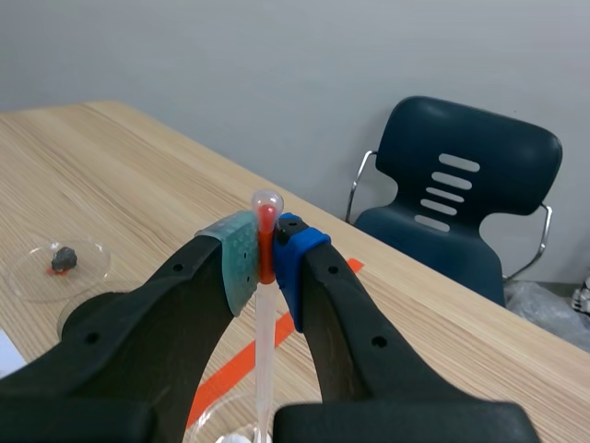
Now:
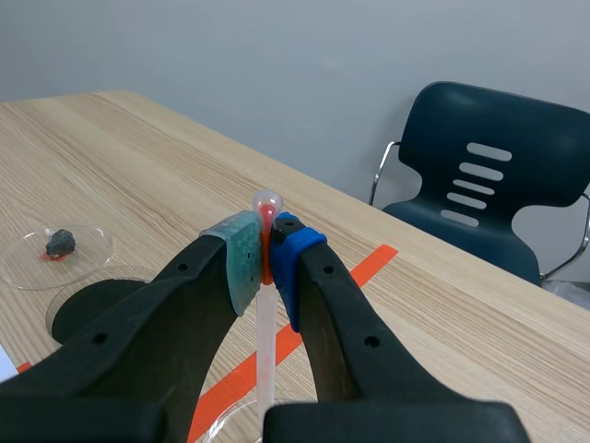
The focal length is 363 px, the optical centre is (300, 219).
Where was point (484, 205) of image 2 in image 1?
[454, 211]
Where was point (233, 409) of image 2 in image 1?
[218, 403]
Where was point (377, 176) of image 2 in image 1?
[355, 183]
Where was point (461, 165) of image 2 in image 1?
[433, 174]
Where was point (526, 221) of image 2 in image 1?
[493, 226]
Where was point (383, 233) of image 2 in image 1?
[351, 247]
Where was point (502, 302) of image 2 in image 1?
[451, 310]
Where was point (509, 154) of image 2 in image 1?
[477, 165]
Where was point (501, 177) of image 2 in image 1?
[469, 186]
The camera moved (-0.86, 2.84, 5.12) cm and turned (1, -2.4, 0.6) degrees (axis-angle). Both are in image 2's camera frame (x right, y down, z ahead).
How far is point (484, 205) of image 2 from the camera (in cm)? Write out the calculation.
Match in image 1: (454, 211)
Lens distortion: small
Without the rotation = (454, 211) rotated by (-1, 2.4, -0.6) degrees = (472, 216)
Shift in x = 472 − 484 = -12 px
Pixels from centre = 472 − 300 = 172 px
Depth = (focal length × move right − pixels from centre × move ahead) ÷ shift = (363 × (-0.86) − 172 × 5.12) ÷ (-12) = (-312.18 − 880.64) ÷ (-12) = -1192.82 ÷ (-12) = 99.4 cm
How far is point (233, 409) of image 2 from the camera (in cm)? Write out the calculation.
Match in image 1: (218, 403)
Lens distortion: small
Without the rotation = (218, 403) rotated by (-1, 2.4, -0.6) degrees = (235, 410)
Shift in x = 235 − 233 = 2 px, too small to triangulate
Estimated depth ≈ 23.2 cm
